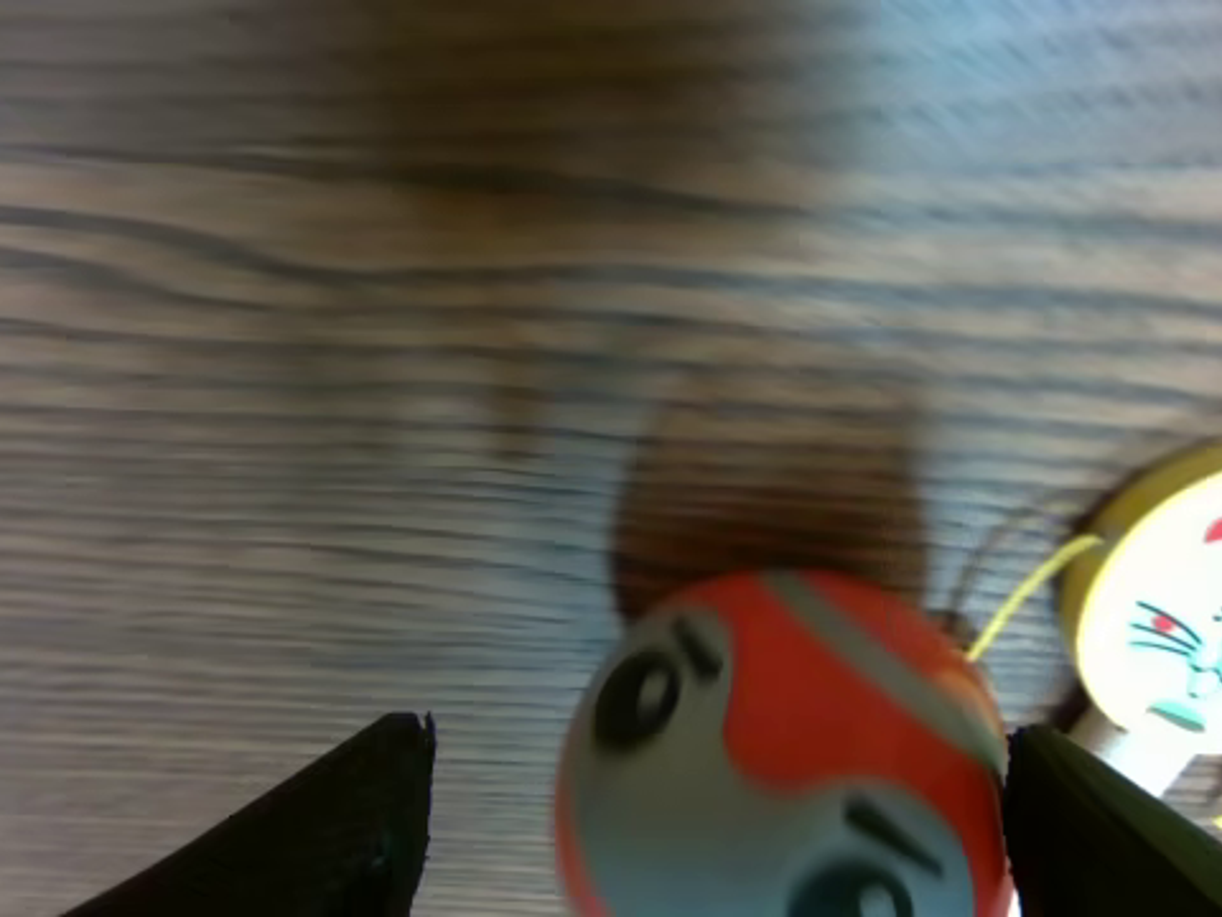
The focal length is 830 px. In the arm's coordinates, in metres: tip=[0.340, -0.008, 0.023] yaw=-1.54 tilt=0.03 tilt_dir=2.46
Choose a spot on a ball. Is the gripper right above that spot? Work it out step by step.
Ball: pixel (782, 752)
Where the gripper would land: (716, 754)
Offset right in the picture ≈ 0.007 m
Offset up in the picture ≈ 0.009 m
Picture right, in the arm's axes = (cos(yaw), sin(yaw)) = (cos(-1.54), sin(-1.54)) = (0.031, -1.000)
Picture up, in the arm's axes = (-sin(yaw), cos(yaw)) = (1.000, 0.031)
Move = offset right × picture right + offset up × picture up = 0.007 × (0.031, -1.000) + 0.009 × (1.000, 0.031) = (0.009, -0.007) m
Target = tip + move = (0.340, -0.008) + (0.009, -0.007) = (0.349, -0.015) m
Length of the move = √(0.009² + (-0.007)²) = 0.011 m
Lined up (within 0.02 m)? 0.011 < 0.02, so yes
